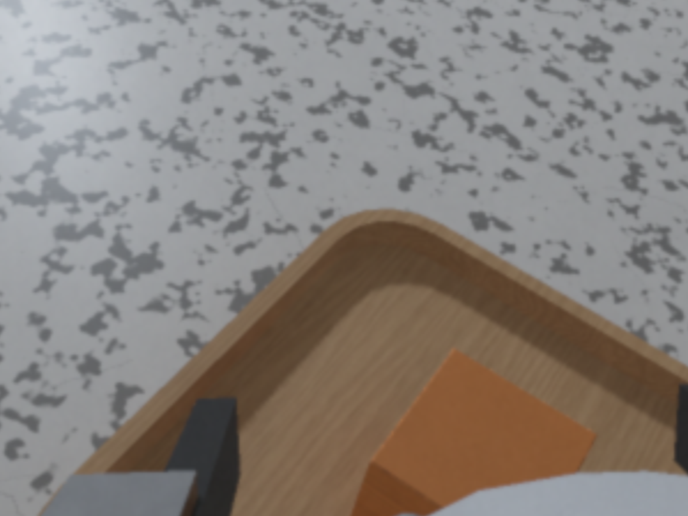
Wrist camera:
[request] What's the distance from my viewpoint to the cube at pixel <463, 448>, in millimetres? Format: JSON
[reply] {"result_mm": 213}
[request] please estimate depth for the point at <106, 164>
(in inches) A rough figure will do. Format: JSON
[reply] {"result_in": 13}
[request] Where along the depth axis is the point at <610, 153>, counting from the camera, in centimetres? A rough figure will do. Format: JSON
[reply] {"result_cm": 38}
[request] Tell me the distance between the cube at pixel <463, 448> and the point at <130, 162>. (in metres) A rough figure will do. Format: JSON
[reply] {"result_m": 0.19}
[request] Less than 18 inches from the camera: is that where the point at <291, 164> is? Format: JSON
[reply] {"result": true}
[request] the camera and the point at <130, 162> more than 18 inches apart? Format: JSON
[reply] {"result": false}
